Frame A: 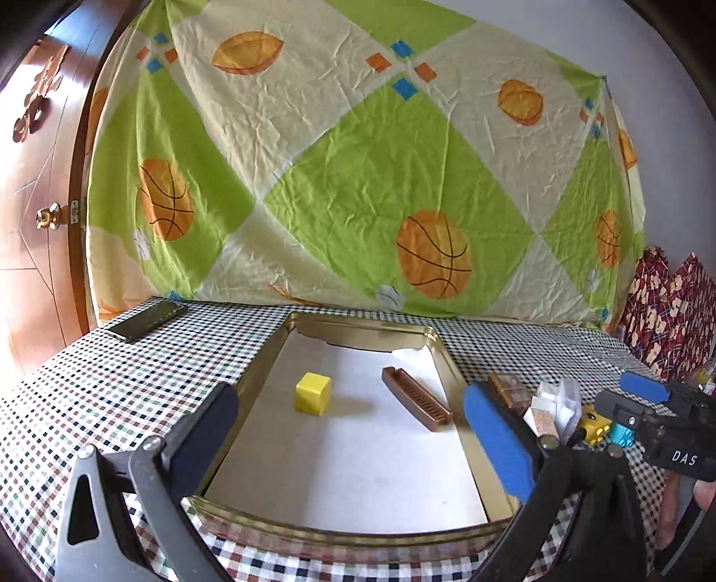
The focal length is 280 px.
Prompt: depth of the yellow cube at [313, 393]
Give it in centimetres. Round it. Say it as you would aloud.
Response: twenty-three centimetres

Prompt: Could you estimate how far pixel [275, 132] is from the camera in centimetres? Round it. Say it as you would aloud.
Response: thirty-eight centimetres

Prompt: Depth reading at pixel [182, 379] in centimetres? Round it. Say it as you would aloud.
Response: twenty-six centimetres

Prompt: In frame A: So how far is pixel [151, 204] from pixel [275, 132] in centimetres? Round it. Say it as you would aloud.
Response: twenty-six centimetres

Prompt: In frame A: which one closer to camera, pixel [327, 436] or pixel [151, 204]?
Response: pixel [327, 436]

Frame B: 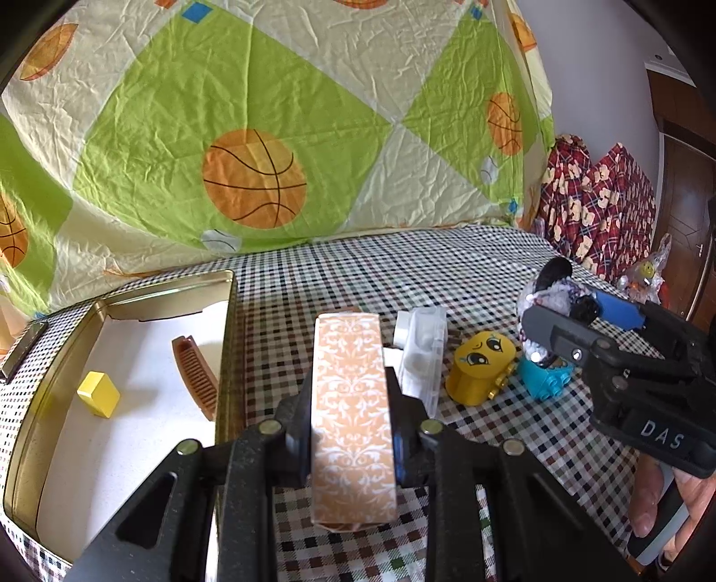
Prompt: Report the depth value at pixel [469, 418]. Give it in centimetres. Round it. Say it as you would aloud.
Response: seventeen centimetres

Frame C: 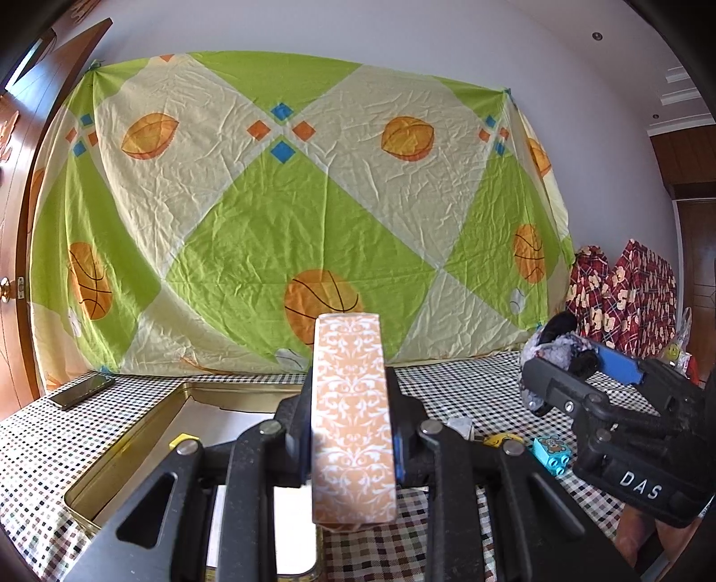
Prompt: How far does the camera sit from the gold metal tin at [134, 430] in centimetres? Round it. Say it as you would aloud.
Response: twenty centimetres

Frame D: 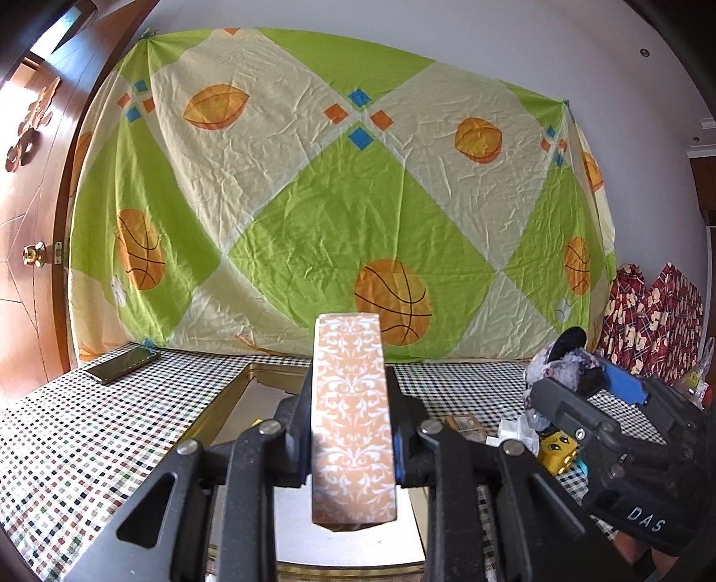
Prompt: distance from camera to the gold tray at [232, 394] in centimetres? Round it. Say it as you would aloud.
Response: thirty centimetres

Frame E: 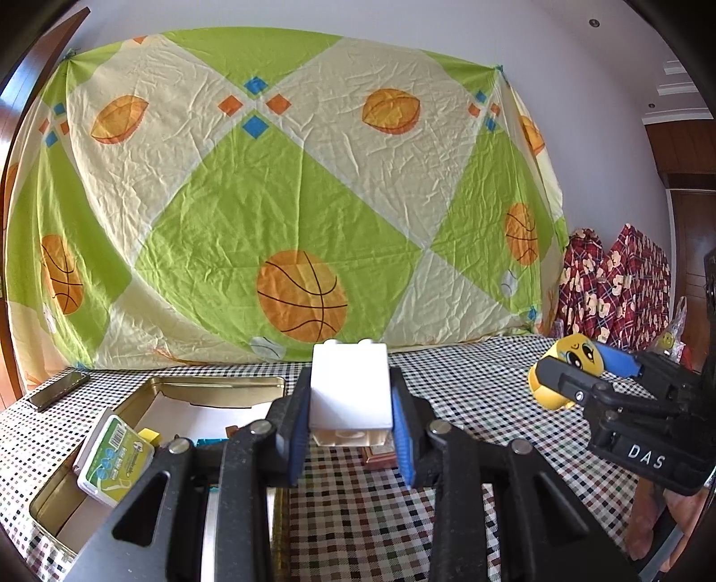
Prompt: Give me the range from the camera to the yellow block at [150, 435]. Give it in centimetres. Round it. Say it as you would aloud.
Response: nineteen centimetres

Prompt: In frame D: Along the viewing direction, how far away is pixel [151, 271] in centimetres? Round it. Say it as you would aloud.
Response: forty-three centimetres

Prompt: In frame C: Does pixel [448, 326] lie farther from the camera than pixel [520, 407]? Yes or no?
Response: yes

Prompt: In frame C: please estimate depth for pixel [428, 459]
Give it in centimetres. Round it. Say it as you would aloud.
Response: seven centimetres

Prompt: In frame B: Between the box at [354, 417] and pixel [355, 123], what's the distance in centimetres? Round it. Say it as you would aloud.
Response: forty-three centimetres

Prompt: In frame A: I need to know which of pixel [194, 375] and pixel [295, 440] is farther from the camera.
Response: pixel [194, 375]

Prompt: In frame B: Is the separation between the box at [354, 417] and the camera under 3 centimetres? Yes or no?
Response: no

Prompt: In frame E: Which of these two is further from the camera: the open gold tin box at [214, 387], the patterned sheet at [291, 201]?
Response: the patterned sheet

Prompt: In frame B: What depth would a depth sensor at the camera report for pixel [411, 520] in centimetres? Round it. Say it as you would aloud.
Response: eleven centimetres

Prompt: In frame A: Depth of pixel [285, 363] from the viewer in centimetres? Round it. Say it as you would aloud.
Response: thirty-one centimetres

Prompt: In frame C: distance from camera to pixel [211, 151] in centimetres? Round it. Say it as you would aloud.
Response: forty-one centimetres

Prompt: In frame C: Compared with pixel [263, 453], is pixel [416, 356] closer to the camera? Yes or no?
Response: no

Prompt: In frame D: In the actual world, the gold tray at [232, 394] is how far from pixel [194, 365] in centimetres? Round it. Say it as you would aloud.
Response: nineteen centimetres

